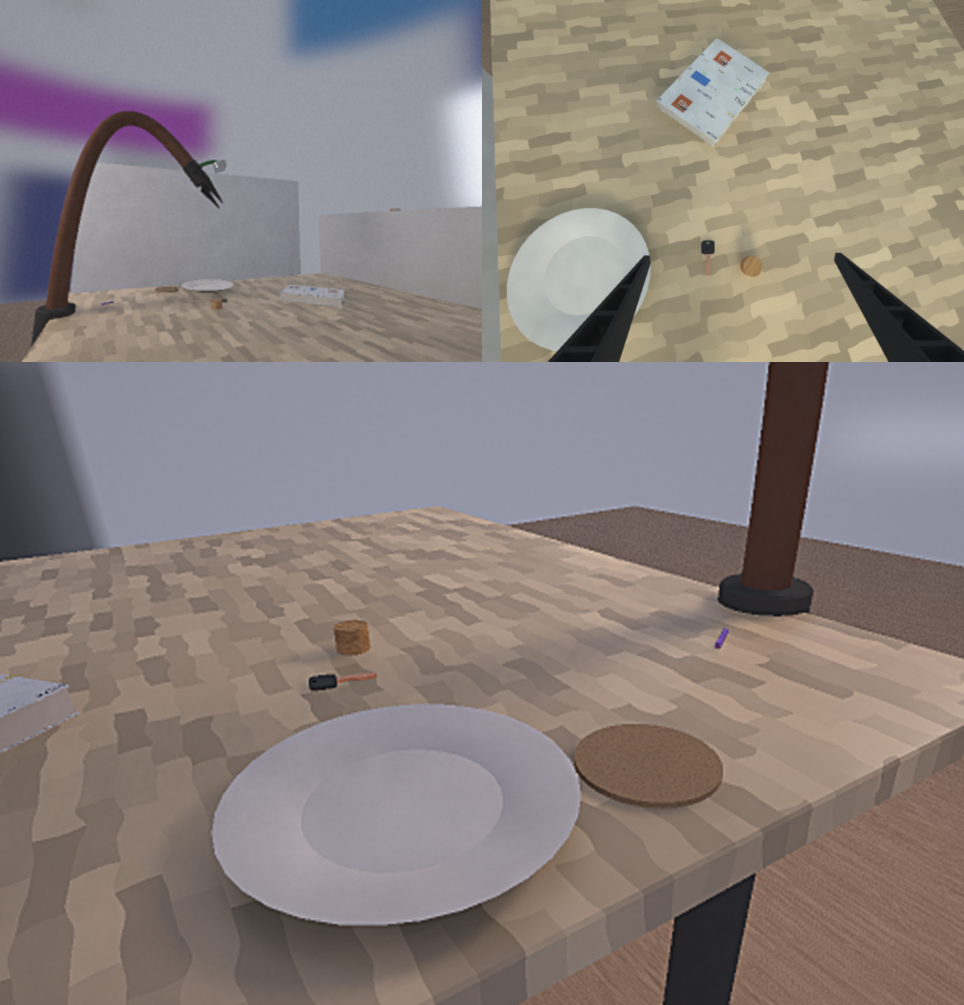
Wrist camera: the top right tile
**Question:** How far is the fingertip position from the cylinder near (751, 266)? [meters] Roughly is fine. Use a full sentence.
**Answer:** The Euclidean distance from the gripper fingertips to the cylinder near (751, 266) is 0.29 m.

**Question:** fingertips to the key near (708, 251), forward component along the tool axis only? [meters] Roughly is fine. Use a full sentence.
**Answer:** Along the gripper's pointing direction, the key near (708, 251) lies ahead of the fingertips by 0.24 m.

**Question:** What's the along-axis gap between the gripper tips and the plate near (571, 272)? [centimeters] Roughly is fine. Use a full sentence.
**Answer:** Measured along the approach axis, the fingertips are short of the plate near (571, 272) by 20 cm.

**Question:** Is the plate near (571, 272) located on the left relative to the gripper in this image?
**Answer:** Yes

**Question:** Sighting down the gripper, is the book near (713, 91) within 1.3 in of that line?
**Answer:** No

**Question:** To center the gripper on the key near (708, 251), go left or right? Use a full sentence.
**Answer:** In this image, the key near (708, 251) sits on the gripper's left.

